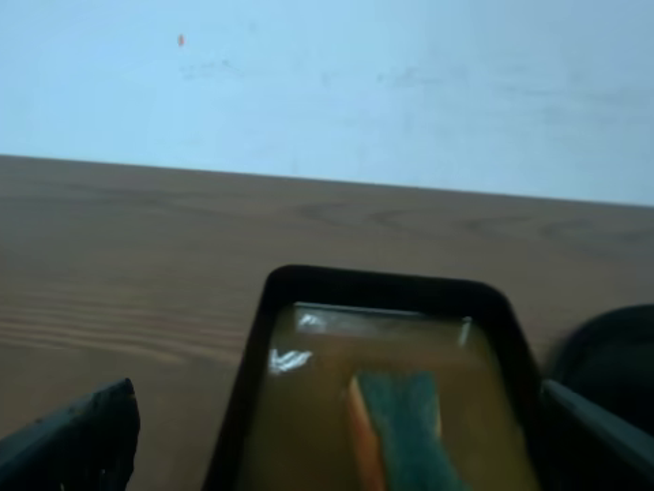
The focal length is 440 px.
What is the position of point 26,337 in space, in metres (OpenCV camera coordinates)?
(-0.222, 0.068, 0.329)

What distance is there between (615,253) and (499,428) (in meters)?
0.322

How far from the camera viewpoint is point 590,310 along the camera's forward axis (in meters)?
0.396

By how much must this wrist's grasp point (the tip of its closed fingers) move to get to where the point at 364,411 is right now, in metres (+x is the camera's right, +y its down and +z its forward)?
(0.021, 0.062, 0.160)

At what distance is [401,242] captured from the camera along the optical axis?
48.1 cm

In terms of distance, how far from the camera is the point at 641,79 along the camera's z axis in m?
0.518

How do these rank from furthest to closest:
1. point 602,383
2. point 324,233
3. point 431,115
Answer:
1. point 431,115
2. point 324,233
3. point 602,383

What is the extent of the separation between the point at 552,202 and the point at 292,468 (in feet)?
1.686

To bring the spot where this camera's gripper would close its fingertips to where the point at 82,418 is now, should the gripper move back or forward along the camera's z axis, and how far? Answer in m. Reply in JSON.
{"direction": "back", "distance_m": 0.019}

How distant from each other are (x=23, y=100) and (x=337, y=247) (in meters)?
0.459

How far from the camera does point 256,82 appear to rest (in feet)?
1.783

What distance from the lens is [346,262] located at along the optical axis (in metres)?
0.440

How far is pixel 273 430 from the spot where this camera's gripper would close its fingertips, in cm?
19.2

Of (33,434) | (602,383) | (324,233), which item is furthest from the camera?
(324,233)

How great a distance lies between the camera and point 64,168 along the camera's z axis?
1.955 feet

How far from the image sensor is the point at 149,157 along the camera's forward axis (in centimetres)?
60.6

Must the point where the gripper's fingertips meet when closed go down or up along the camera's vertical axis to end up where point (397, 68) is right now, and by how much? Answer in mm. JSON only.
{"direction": "up", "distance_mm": 244}

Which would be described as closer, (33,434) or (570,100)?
(33,434)

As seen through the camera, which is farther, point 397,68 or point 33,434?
point 397,68

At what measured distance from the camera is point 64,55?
0.541 m

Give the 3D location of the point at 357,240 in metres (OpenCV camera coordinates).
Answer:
(0.033, -0.005, 0.478)

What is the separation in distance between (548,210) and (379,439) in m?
0.454

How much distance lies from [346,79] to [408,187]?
165 millimetres

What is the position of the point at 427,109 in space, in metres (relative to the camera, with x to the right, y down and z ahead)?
(0.125, -0.169, 0.549)

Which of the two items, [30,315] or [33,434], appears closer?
[33,434]

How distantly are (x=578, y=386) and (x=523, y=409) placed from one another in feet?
0.202

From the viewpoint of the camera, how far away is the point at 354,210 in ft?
1.758
